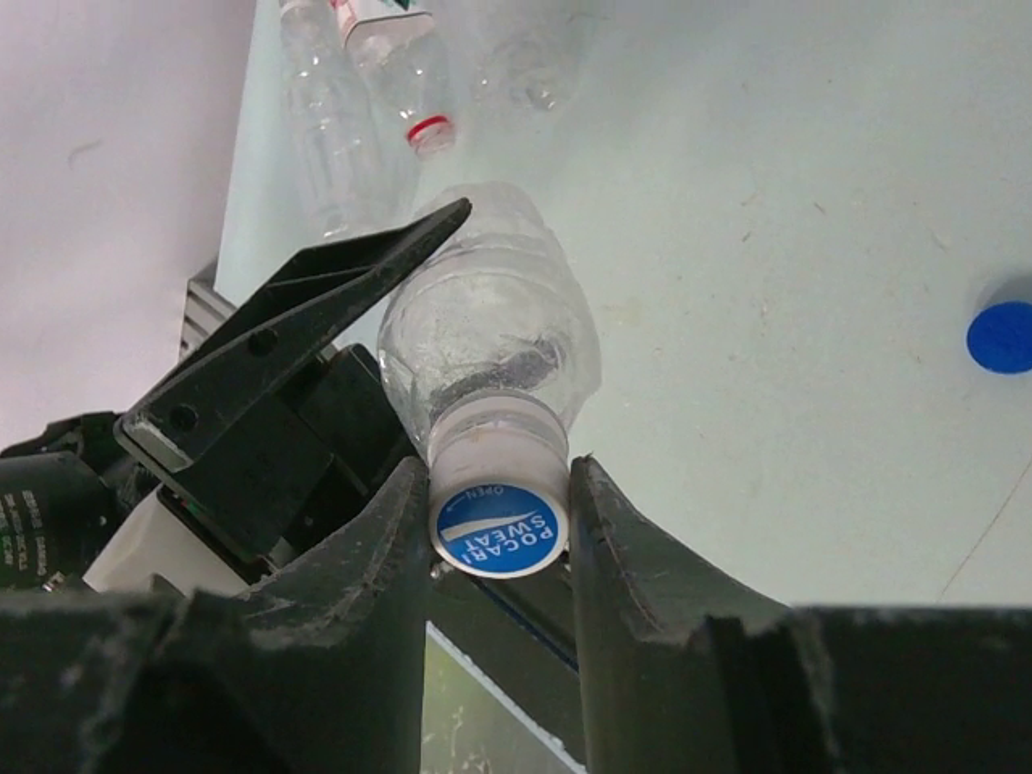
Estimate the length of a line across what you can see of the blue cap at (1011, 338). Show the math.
Physical span ≈ 2.9 cm
Endpoints: (1011, 302), (1011, 373)
Apparent span = 373 − 302 = 71 px
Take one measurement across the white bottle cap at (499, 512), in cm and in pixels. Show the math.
Physical span ≈ 3.8 cm
Endpoints: (499, 394), (499, 578)
Apparent span = 578 − 394 = 184 px
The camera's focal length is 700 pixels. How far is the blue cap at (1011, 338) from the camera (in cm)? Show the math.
Distance = focal length × physical span / apparent span = 700 × 2.9 / 71 = 28.6 cm
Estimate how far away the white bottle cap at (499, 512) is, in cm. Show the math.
Distance = focal length × physical span / apparent span = 700 × 3.8 / 184 = 14.5 cm
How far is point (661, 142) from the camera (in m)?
0.382
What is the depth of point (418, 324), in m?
0.178
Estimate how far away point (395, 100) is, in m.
0.484
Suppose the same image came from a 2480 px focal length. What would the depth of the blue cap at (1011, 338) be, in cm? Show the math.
Distance = focal length × physical span / apparent span = 2480 × 2.9 / 71 = 101.3 cm
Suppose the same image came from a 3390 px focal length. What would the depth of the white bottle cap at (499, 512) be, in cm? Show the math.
Distance = focal length × physical span / apparent span = 3390 × 3.8 / 184 = 70.0 cm
